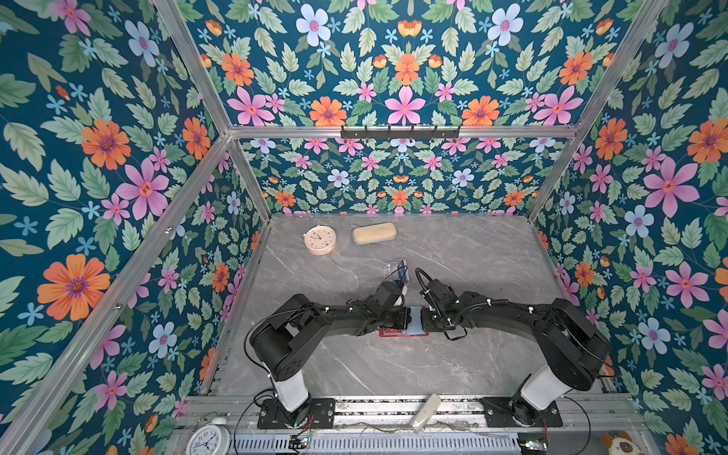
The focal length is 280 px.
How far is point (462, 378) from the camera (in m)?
0.817
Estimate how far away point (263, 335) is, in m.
0.491
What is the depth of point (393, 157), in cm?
105.6
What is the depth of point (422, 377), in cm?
82.4
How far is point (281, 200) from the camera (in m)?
1.214
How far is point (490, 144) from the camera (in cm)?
100.7
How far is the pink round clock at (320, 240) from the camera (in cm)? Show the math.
Endpoints: (304, 240), (336, 240)
True span ≈ 12.8 cm
Span in the image = 336 - 304 = 32 px
Distance from the camera = focal length × true span / span in the image = 280 × 12.8 / 32 = 112.0 cm
